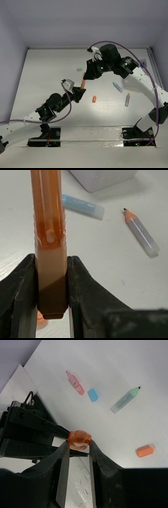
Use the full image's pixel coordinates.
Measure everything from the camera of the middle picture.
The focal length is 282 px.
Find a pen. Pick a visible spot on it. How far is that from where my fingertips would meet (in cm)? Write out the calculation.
Where the fingertips would meet: pixel (53, 260), depth ≈ 14.9 cm
Pen: pixel (47, 190), depth ≈ 10.6 cm
Ahead = object depth - fingertip depth = 10.6 - 14.9 = -4.3 cm
Right of the fingertips ≈ -0.1 cm
Down from the fingertips ≈ -3.1 cm
Straight-line distance = √(ahead² + right² + down²) = √((-4.3)² + (-0.1)² + (-3.1)²) = 5.3 cm
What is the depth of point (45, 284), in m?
0.115
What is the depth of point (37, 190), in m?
0.107
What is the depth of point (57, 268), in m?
0.114
